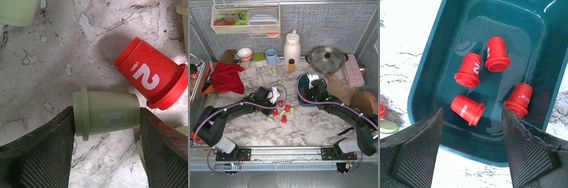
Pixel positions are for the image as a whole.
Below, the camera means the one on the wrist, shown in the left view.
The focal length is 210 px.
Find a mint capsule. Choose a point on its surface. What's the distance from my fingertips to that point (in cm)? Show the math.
Where the fingertips would meet: at (100, 111), depth ≈ 15.0 cm
Mint capsule: at (107, 112), depth ≈ 13.2 cm
Ahead = object depth − fingertip depth = 13.2 − 15.0 = -1.8 cm
Right of the fingertips ≈ 0.5 cm
Down from the fingertips ≈ -0.1 cm
Distance = √(ahead² + right² + down²) = √((-1.8)² + 0.5² + (-0.1)²) = 1.9 cm
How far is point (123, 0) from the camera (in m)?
0.138
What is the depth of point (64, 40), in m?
0.145
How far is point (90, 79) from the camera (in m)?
0.154
